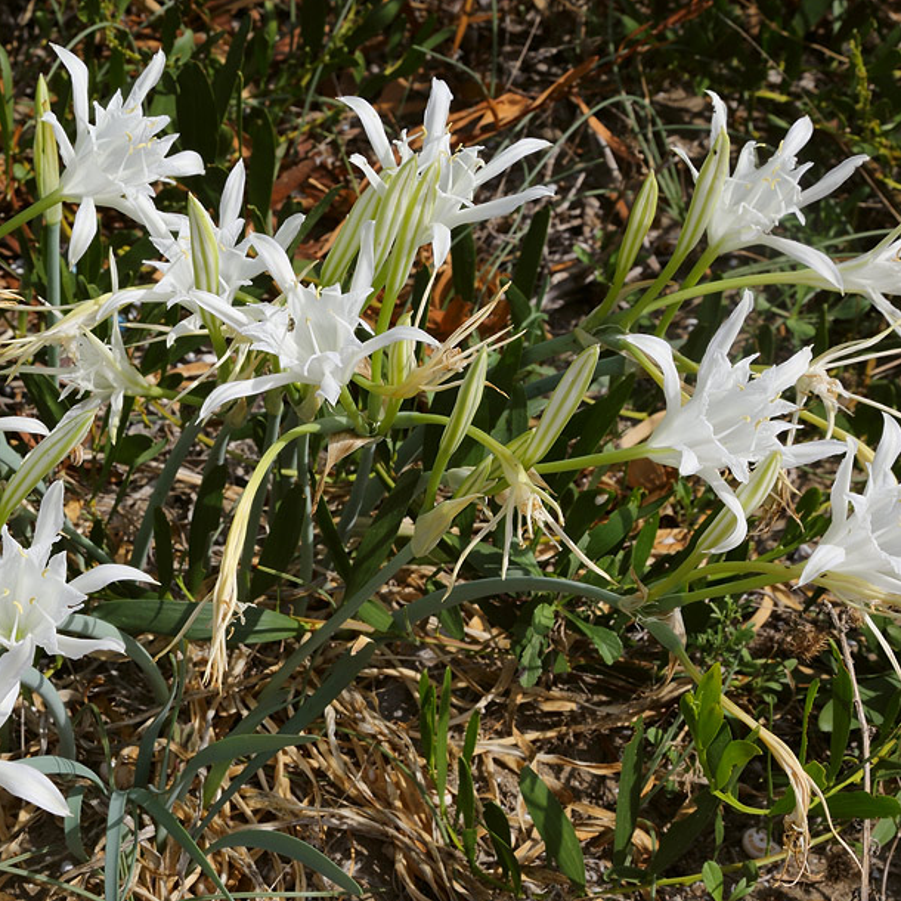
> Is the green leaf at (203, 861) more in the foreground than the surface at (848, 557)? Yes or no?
no
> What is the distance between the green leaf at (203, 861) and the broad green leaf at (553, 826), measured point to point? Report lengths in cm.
17.7 cm
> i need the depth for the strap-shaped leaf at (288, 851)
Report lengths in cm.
77.6 cm
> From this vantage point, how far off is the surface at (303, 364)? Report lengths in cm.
68.4 cm
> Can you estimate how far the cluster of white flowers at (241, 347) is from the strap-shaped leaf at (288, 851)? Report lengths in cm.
24.0 cm
